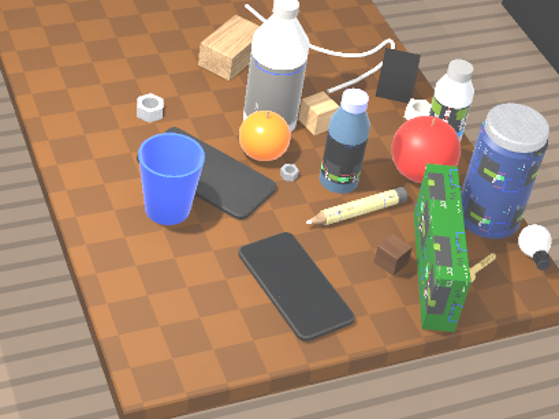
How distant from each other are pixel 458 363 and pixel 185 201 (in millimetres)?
1164

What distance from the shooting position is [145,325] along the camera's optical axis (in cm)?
131.8

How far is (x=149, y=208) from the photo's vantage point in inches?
55.71

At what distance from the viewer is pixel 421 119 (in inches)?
58.87

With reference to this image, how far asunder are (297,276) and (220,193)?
5.97 inches

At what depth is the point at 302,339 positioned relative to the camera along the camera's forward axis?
1324 mm

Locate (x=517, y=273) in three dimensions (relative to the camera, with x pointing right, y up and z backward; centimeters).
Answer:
(27.4, -7.4, -143.5)

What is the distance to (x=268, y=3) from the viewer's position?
5.769 feet

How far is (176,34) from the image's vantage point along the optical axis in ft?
5.518

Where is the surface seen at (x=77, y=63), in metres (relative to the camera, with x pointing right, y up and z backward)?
(-0.263, 0.190, -1.614)

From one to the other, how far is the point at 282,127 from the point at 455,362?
1074mm

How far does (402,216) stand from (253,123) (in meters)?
0.209

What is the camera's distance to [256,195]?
1.465 metres

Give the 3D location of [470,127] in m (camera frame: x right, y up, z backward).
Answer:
(0.453, 0.194, -2.946)

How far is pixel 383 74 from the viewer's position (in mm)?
1609

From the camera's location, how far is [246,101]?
5.071 feet
